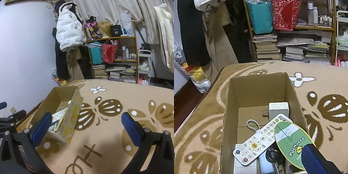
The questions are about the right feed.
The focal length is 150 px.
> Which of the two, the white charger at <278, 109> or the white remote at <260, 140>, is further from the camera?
the white charger
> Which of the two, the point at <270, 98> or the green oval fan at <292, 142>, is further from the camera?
the point at <270, 98>
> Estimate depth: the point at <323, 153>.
30.1 cm
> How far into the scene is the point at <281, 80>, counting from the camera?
38.2 cm
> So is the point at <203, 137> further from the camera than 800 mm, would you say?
no
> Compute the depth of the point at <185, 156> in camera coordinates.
33.1 cm
